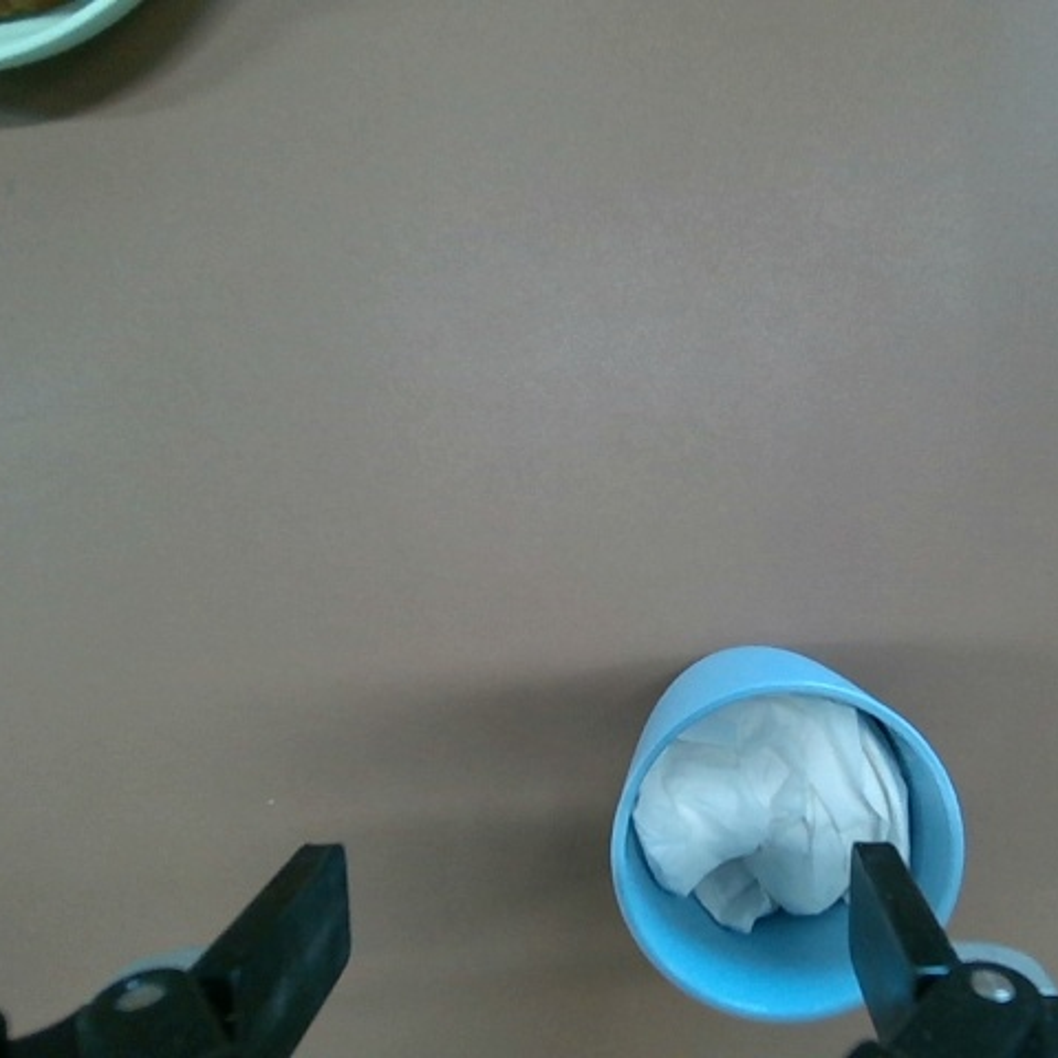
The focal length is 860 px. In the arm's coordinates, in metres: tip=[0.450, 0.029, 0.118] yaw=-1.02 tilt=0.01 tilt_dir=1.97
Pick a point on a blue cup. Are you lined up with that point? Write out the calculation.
Blue cup: pixel (783, 970)
Where the gripper would land: (610, 805)
Offset right in the image ≈ 0.039 m
Offset up in the image ≈ -0.045 m
Image right, in the arm's axes = (cos(yaw), sin(yaw)) = (cos(-1.02), sin(-1.02)) = (0.523, -0.852)
Image up, in the arm's axes = (-sin(yaw), cos(yaw)) = (0.852, 0.523)
Move = offset right * image right + offset up * image up = 0.039 * (0.523, -0.852) + (-0.045) * (0.852, 0.523) = (-0.018, -0.057) m
Target = tip + move = (0.450, 0.029) + (-0.018, -0.057) = (0.432, -0.028) m
Length of the move = sqrt((-0.018)^2 + (-0.057)^2) = 0.060 m
Lined up (within 0.02 m)? 0.060 >= 0.02, so no
